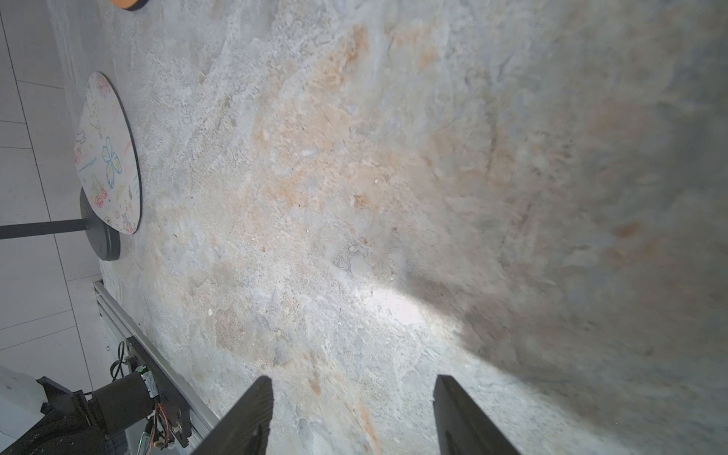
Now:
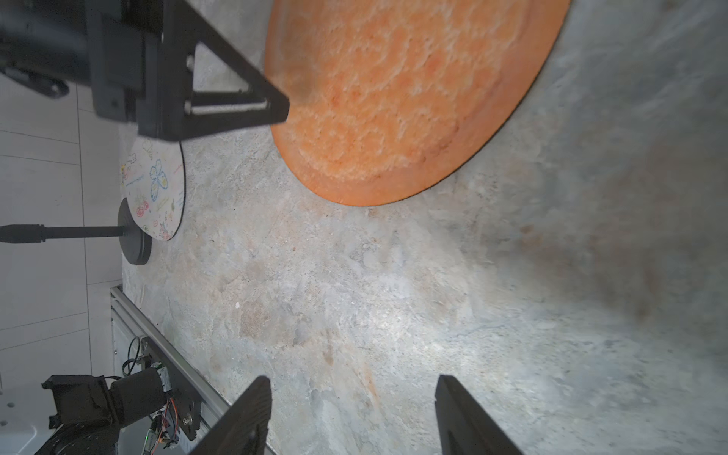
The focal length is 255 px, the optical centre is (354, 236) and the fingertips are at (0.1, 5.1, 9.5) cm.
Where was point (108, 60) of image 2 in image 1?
out of view
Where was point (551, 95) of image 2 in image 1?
out of view
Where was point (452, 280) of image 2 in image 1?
[484, 306]
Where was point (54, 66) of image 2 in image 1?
out of view
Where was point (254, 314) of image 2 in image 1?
[228, 324]
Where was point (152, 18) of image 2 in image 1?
out of view
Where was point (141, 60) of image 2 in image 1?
out of view
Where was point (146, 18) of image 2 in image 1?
out of view
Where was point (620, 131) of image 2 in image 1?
out of view
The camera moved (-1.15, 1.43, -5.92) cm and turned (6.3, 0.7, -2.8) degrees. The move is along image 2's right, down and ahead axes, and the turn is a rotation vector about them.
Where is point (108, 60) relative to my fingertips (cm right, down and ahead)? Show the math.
In image 1: out of view, so can't triangulate
Estimated depth: about 13.5 cm
Right of the camera: about -13.1 cm
Down from the camera: about -8.8 cm
Offset = (right, down, depth) - fingertips = (-13.1, -8.8, 13.5) - (0.1, 5.1, 9.5) = (-13.2, -13.9, 4.0) cm
Between the fingers? no
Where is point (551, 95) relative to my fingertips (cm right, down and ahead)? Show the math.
In image 1: out of view, so can't triangulate
Estimated depth: about 12.5 cm
Right of the camera: about 9.7 cm
Down from the camera: about -6.5 cm
Offset = (right, down, depth) - fingertips = (9.7, -6.5, 12.5) - (0.1, 5.1, 9.5) = (9.6, -11.6, 3.0) cm
Between the fingers? no
